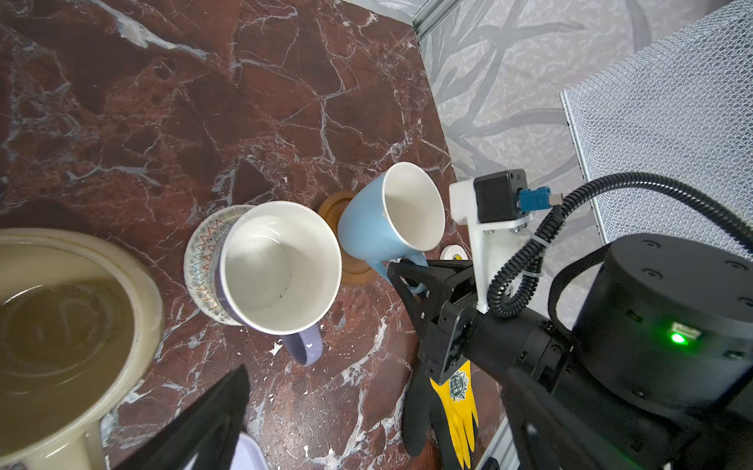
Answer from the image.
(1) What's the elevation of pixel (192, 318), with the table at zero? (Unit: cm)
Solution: Relative to the table, the height of pixel (192, 318) is 0.0 centimetres.
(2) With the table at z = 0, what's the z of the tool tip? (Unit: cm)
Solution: The tool tip's height over the table is 19.6 centimetres.
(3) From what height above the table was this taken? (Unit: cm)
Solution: The camera is 27.8 centimetres above the table.
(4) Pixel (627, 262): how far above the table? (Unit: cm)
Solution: Relative to the table, the height of pixel (627, 262) is 25.5 centimetres.
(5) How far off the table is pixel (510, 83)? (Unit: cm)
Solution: Relative to the table, the height of pixel (510, 83) is 10.8 centimetres.
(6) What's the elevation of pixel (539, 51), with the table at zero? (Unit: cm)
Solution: Relative to the table, the height of pixel (539, 51) is 16.1 centimetres.
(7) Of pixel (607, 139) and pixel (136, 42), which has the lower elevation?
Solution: Of pixel (607, 139) and pixel (136, 42), pixel (136, 42) is lower.
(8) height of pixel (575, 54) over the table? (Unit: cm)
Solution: Pixel (575, 54) is 20.3 centimetres above the table.
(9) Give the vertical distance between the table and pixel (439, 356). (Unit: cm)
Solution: Pixel (439, 356) is 14.6 centimetres above the table.
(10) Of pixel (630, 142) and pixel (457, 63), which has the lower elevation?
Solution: Of pixel (630, 142) and pixel (457, 63), pixel (457, 63) is lower.
